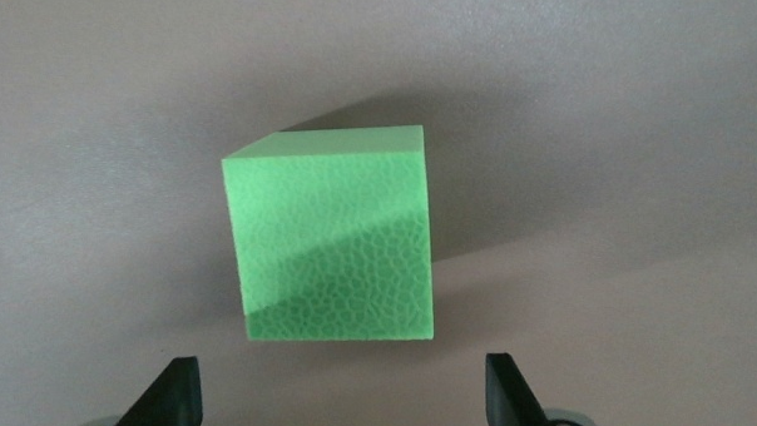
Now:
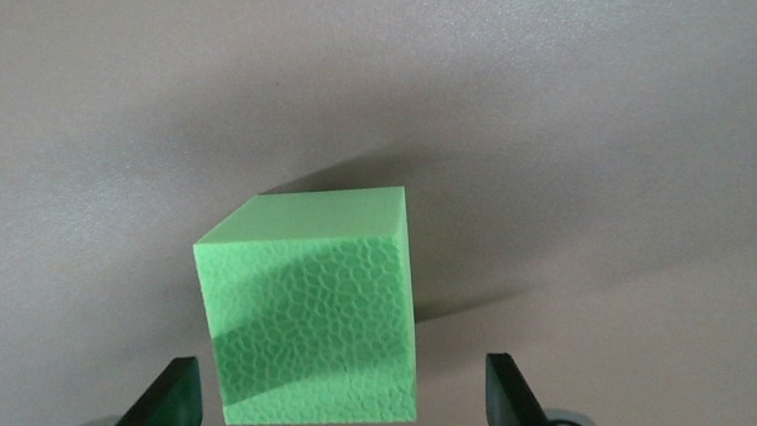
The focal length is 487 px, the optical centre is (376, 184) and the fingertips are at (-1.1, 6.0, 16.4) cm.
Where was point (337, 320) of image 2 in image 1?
[359, 236]
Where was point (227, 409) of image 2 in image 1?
[249, 325]
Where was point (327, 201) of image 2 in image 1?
[348, 134]
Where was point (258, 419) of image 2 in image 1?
[281, 334]
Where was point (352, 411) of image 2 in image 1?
[373, 328]
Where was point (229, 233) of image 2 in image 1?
[257, 152]
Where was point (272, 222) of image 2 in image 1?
[297, 146]
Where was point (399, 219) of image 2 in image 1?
[419, 144]
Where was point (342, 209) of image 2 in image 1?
[363, 138]
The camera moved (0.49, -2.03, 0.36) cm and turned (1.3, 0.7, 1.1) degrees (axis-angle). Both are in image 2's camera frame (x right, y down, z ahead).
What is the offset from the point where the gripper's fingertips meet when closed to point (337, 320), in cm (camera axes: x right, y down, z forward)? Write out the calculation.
In image 1: (359, 236)
Lens distortion: small
With the camera's turn undone = (359, 236) rotated by (-1.3, -0.7, -1.1) degrees = (354, 248)
Shift in y = 248 - 320 = -72 px
Pixels from centre = 248 - 184 = 64 px
Depth = (focal length * move down - pixels from centre * move ahead) / shift = (487 * (-2.03) - 64 * 0.36) / (-72) = (-988.61 - 23.04) / (-72) = -1011.65 / (-72) = 14.1 cm
Right of the camera = (x - centre x) * depth / focal length = (337 - 376) * 14.1 / 487 = -1.1 cm
Down from the camera = (y - centre y) * depth / focal length = (320 - 184) * 14.1 / 487 = 3.9 cm
Offset = (right, down, depth) - fingertips = (-1.1, 3.9, 14.1) - (-1.1, 6.0, 16.4) = (0.0, -2.1, -2.3) cm
Between the fingers? no
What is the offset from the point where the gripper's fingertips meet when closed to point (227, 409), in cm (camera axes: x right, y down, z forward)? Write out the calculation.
In image 1: (249, 325)
Lens distortion: small
With the camera's turn undone = (249, 325) rotated by (-1.3, -0.7, -1.1) degrees = (245, 340)
Shift in y = 340 - 409 = -69 px
Pixels from centre = 340 - 184 = 156 px
Depth = (focal length * move down - pixels from centre * move ahead) / shift = (487 * (-2.03) - 156 * 0.36) / (-69) = (-988.61 - 56.16) / (-69) = -1044.77 / (-69) = 15.1 cm
Right of the camera = (x - centre x) * depth / focal length = (227 - 376) * 15.1 / 487 = -4.6 cm
Down from the camera = (y - centre y) * depth / focal length = (409 - 184) * 15.1 / 487 = 7.0 cm
Offset = (right, down, depth) - fingertips = (-4.6, 7.0, 15.1) - (-1.1, 6.0, 16.4) = (-3.5, 1.0, -1.3) cm
Between the fingers? maybe
